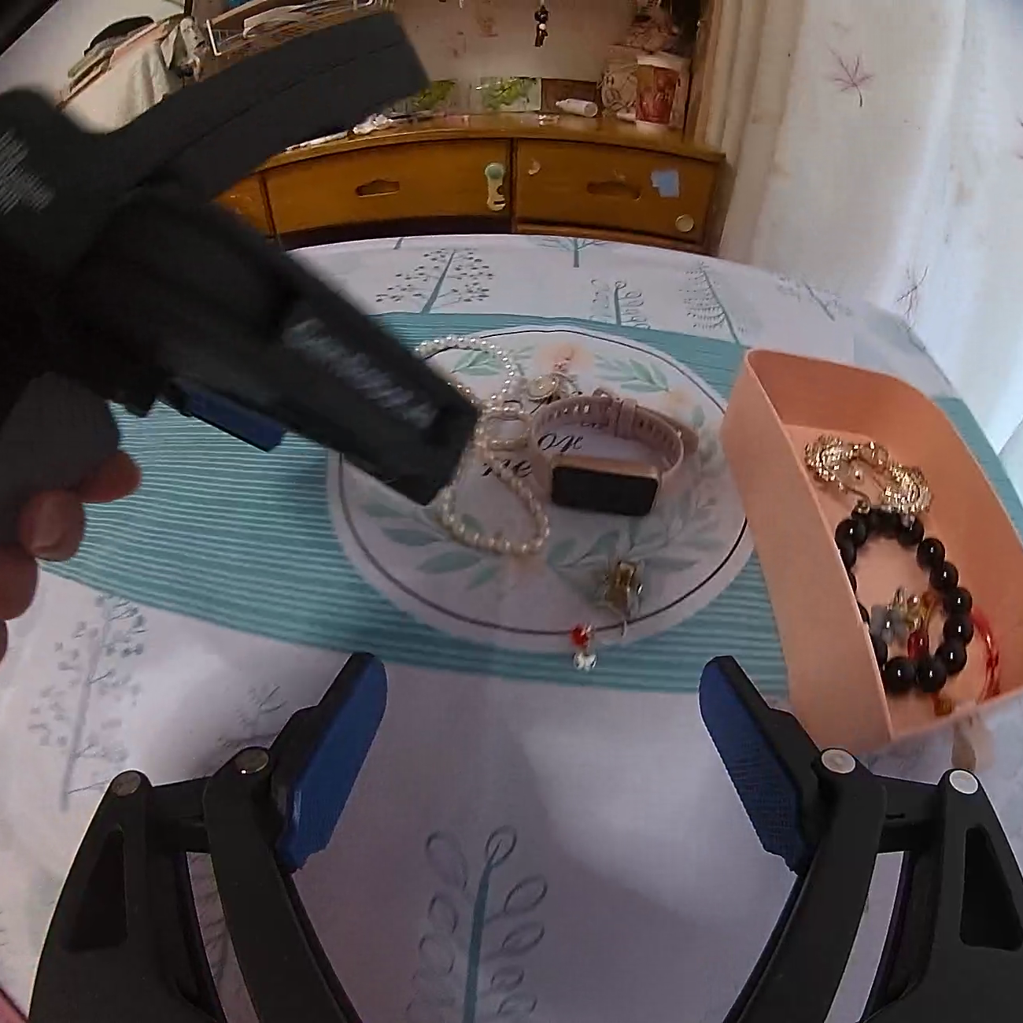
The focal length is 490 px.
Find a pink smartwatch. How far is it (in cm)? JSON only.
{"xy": [603, 471], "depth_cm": 18.0}
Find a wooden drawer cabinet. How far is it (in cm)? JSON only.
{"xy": [488, 188], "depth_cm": 71.7}
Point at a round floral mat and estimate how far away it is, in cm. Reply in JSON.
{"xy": [686, 574], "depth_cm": 18.2}
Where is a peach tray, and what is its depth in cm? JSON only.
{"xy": [780, 504], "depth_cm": 17.0}
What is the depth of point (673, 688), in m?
0.156
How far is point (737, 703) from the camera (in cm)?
9.2
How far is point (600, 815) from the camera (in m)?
0.132
